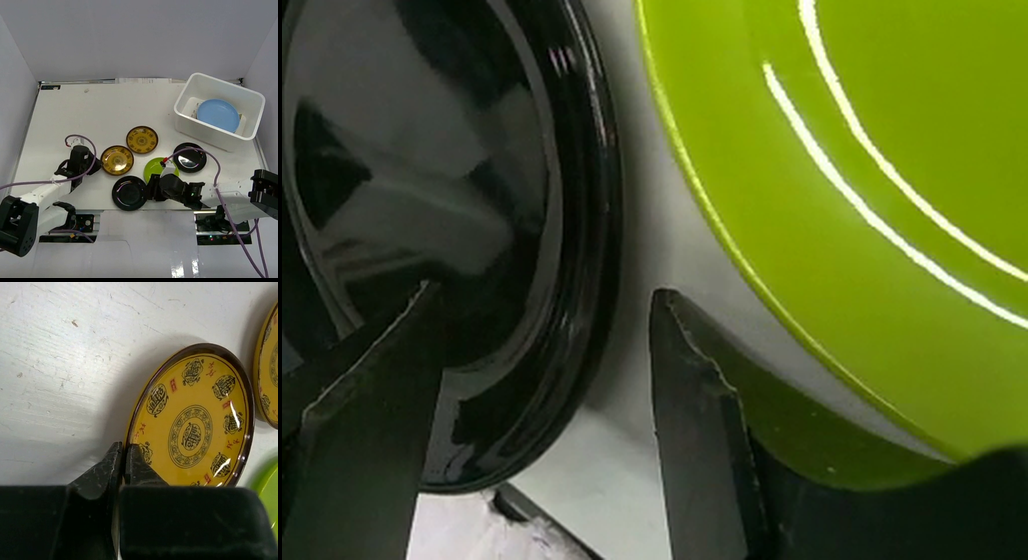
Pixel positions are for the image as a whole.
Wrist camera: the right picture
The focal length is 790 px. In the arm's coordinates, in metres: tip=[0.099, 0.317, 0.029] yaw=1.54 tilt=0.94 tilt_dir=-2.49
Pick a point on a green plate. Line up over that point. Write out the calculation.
Green plate: at (940, 31)
Where the gripper would land: (546, 309)
Offset right in the image ≈ 0.064 m
Offset up in the image ≈ 0.051 m
Image right, in the arm's axes = (cos(yaw), sin(yaw)) = (cos(1.54), sin(1.54)) = (0.031, 1.000)
Image up, in the arm's axes = (-sin(yaw), cos(yaw)) = (-1.000, 0.031)
Move = offset right * image right + offset up * image up = 0.064 * (0.031, 1.000) + 0.051 * (-1.000, 0.031) = (-0.049, 0.066) m
Goal = tip + move = (0.099, 0.317) + (-0.049, 0.066) = (0.050, 0.383) m
Distance to move = sqrt((-0.049)^2 + 0.066^2) = 0.082 m
Lined up before moving (within 0.02 m)? 0.082 >= 0.02, so no
